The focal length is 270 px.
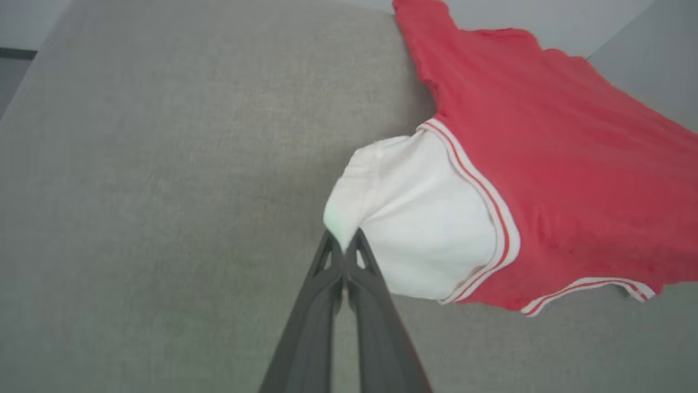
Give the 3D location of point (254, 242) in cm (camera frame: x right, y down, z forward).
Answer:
(-7.0, 4.1, 20.3)

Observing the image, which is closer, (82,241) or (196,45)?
(82,241)

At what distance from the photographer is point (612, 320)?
233mm

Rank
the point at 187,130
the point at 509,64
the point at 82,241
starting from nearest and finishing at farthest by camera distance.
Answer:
the point at 82,241 → the point at 187,130 → the point at 509,64

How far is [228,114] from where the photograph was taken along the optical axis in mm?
241

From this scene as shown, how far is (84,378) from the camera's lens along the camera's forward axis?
0.17 m

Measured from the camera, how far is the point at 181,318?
0.600 ft

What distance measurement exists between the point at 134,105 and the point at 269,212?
6.34 inches

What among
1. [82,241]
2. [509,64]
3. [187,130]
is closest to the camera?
[82,241]

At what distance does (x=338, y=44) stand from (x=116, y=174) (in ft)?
0.82

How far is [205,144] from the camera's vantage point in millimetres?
226

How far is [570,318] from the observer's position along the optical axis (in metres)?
0.23

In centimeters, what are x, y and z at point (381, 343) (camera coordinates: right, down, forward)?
(0.7, 3.4, 5.8)

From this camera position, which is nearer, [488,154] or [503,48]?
[488,154]

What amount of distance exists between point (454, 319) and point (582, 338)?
12.4cm

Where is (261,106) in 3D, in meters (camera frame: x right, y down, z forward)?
(-0.081, -0.077, 0.250)

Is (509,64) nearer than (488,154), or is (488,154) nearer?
(488,154)

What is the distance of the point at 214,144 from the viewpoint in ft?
0.75

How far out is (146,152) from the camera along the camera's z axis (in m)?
0.22

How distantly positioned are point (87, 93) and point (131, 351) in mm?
228

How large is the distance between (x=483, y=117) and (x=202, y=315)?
0.28 metres

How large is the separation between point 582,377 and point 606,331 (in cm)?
4.8

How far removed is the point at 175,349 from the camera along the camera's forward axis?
0.18 m
